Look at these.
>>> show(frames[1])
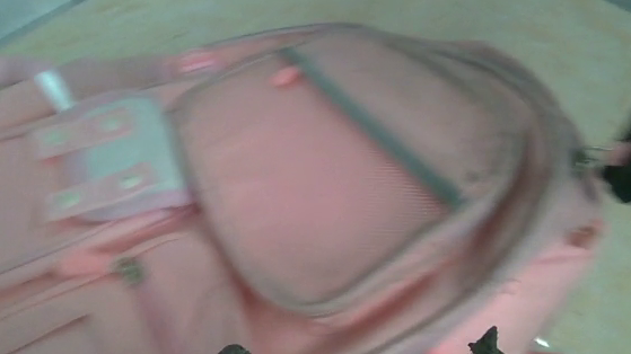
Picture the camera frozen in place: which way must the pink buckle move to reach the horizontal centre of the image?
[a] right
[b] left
[a] right

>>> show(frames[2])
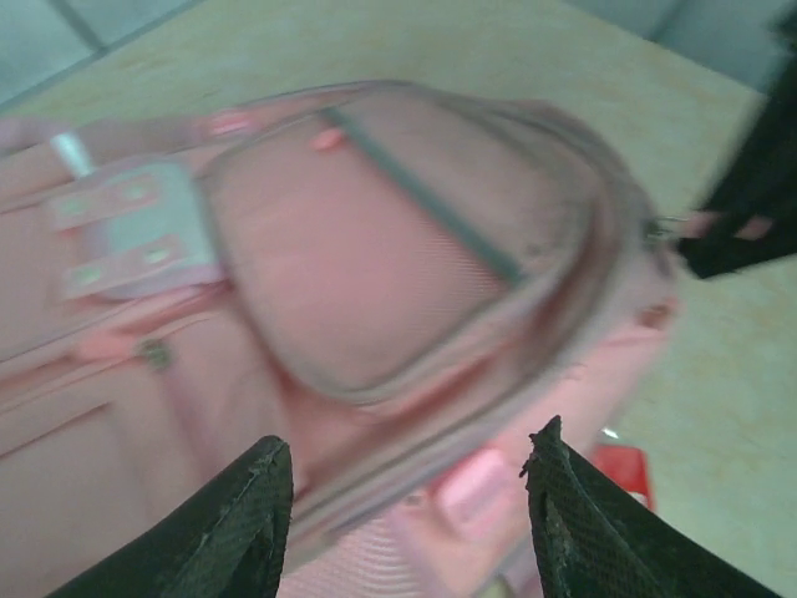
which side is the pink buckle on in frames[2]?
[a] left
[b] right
[a] left

